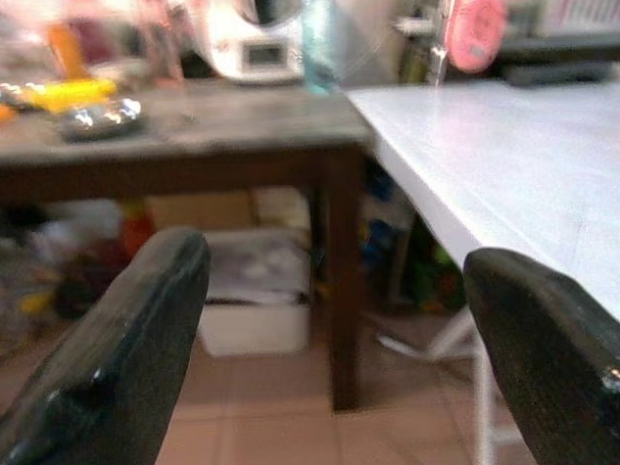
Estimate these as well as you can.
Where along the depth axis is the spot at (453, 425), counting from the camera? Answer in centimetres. 88.8
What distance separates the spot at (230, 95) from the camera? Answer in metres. 0.809
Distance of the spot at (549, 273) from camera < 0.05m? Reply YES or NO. NO
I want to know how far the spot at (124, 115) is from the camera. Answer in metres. 0.641
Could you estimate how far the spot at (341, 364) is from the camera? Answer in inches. 32.4
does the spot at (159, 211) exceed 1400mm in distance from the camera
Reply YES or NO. NO
